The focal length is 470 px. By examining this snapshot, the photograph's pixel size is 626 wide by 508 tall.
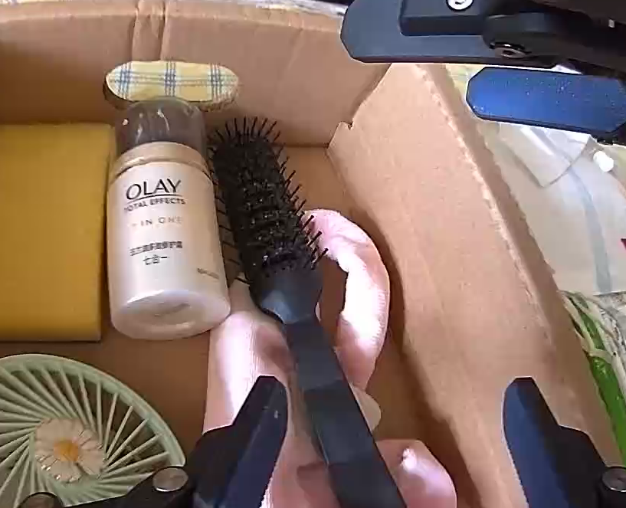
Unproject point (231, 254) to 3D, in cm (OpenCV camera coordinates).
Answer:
(-3.6, 0.0, 20.8)

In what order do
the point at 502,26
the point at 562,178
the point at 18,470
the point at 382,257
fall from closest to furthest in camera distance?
the point at 502,26
the point at 18,470
the point at 382,257
the point at 562,178

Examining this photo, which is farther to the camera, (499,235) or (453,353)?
(453,353)

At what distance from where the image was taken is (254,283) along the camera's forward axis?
0.641 ft

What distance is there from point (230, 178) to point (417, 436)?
0.148 meters

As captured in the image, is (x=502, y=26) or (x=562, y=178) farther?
(x=562, y=178)

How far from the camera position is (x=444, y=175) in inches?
7.17

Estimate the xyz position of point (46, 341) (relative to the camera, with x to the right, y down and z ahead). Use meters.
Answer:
(-0.110, 0.034, 0.168)

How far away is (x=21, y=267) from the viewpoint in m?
0.159

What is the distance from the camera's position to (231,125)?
235mm

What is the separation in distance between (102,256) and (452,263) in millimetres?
138

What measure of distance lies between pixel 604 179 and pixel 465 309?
234mm

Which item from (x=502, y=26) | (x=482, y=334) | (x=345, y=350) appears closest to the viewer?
(x=502, y=26)

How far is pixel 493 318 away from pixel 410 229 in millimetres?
61

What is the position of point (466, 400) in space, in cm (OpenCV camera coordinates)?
(6.0, 5.8, 17.4)

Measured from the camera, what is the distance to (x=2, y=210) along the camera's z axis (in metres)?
0.166

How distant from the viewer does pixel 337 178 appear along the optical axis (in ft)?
0.854

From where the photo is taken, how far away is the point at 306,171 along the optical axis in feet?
0.842

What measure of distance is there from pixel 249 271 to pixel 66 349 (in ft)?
0.278

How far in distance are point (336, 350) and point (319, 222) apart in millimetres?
59

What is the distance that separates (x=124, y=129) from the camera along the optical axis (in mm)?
193

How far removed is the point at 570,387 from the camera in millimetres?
129
